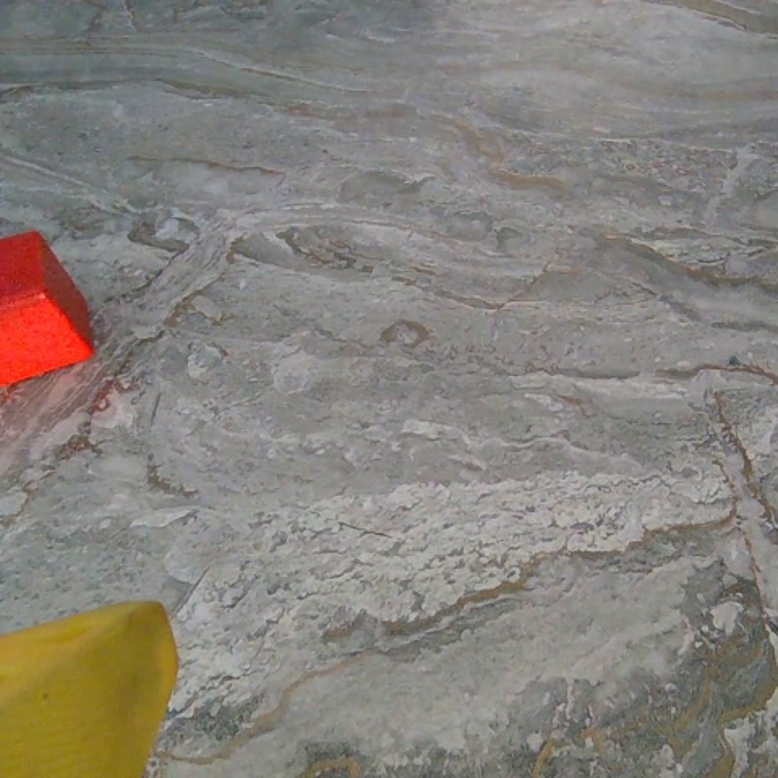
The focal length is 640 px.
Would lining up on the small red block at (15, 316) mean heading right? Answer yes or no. No.
